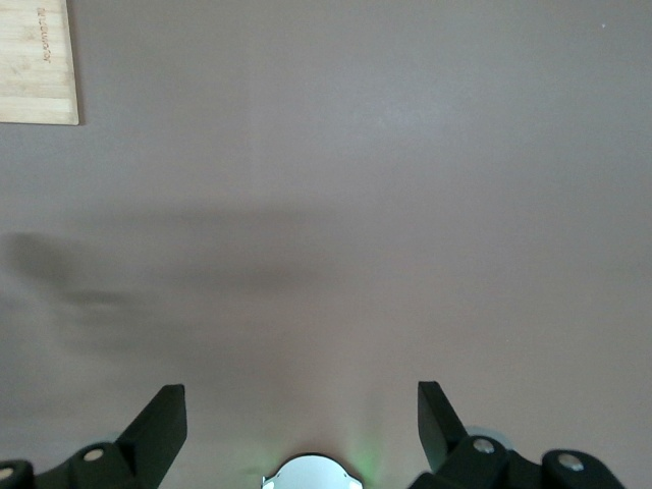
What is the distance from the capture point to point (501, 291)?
0.649m

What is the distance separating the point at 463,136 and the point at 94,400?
77.7 cm

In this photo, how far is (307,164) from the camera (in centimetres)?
60.6

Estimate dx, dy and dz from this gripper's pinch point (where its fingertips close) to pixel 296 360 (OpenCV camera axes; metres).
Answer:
(-0.044, 0.137, 0.518)

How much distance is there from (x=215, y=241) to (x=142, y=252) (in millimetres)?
123

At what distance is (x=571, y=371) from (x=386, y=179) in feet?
1.535

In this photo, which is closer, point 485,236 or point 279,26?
point 279,26

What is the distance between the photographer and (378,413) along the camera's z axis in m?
0.704

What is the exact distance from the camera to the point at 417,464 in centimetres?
72.8

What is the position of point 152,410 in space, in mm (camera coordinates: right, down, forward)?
(-57, 53, 127)

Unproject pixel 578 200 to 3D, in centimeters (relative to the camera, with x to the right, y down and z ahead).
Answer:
(39.1, -7.2, 61.3)

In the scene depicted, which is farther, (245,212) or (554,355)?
(554,355)

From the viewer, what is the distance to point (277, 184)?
61.4cm

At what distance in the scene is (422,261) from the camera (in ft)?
2.095

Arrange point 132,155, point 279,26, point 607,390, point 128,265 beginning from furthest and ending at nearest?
point 607,390 → point 128,265 → point 132,155 → point 279,26

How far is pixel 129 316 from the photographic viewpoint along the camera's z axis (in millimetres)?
666

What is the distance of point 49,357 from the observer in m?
0.686

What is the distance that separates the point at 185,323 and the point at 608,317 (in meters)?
0.714

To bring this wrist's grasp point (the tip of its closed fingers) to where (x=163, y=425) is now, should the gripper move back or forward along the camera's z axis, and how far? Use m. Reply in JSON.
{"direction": "back", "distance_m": 0.034}

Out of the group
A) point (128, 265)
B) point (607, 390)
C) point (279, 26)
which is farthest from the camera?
point (607, 390)

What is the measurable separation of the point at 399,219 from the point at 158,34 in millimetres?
450

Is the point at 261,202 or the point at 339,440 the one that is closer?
the point at 261,202

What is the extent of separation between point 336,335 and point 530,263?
0.339 m

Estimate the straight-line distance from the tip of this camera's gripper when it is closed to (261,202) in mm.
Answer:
483

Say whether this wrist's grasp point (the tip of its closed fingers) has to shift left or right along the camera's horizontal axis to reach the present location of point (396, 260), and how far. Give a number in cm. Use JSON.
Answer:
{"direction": "right", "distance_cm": 12.1}

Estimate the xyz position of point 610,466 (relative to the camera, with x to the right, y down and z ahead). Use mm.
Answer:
(522, 407, 724)

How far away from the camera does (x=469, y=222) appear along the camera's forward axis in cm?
62.4
